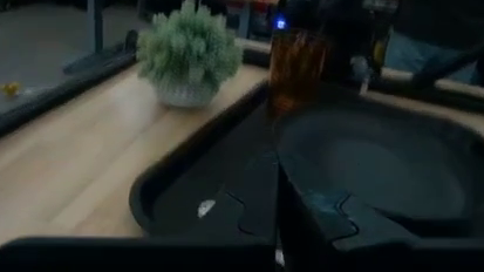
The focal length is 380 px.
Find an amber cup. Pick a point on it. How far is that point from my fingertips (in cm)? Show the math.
Where the fingertips would meet: pixel (281, 169), depth ≈ 11.0 cm
Amber cup: pixel (299, 47), depth ≈ 55.8 cm
Forward = object depth - fingertip depth = 55.8 - 11.0 = 44.8 cm
Right of the fingertips ≈ 6.8 cm
Down from the fingertips ≈ -10.1 cm
Total distance = √(forward² + right² + down²) = √(44.8² + 6.8² + (-10.1)²) = 46.4 cm
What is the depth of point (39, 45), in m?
3.115
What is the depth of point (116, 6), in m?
4.065
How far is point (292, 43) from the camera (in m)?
0.563
